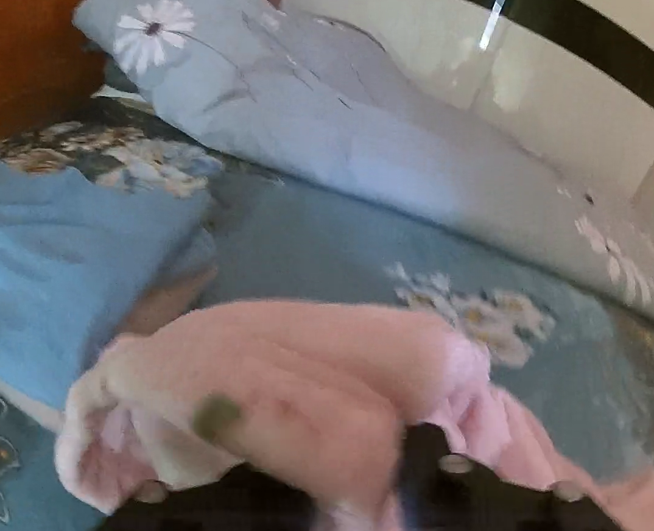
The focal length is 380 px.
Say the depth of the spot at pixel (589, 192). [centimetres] 106.6
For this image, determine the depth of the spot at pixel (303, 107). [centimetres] 63.7
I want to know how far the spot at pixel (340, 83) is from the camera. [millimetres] 830
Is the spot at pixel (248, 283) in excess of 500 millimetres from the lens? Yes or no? no
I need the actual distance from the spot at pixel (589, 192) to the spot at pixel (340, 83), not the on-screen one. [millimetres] 935
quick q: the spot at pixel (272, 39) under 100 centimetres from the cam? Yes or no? yes
